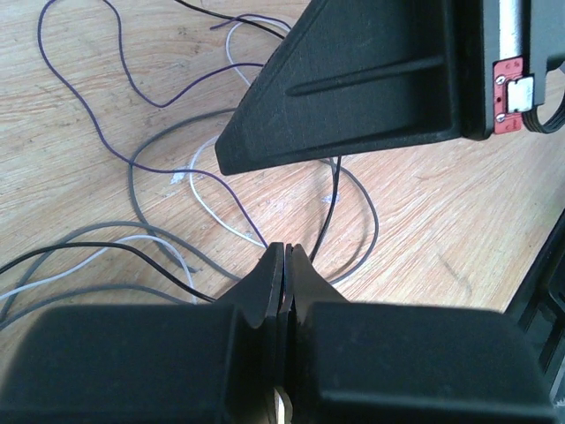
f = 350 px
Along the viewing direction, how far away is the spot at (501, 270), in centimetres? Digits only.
30.7
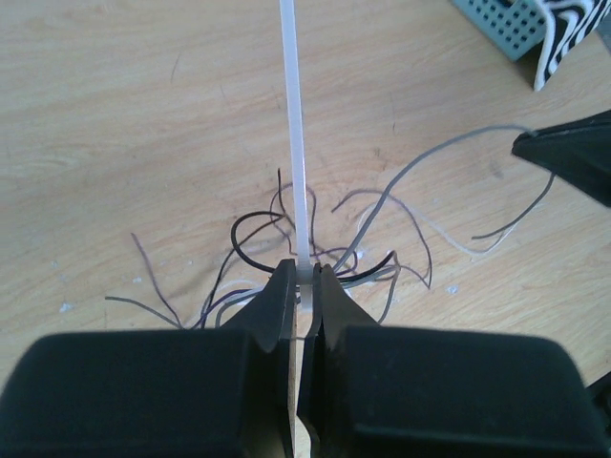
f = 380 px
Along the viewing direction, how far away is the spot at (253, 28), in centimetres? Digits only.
46.6
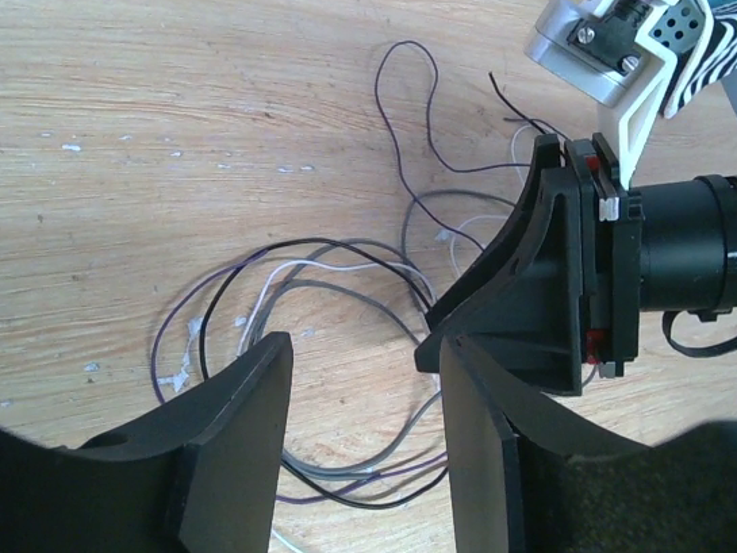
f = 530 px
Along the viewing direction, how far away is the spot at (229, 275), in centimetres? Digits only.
28.9
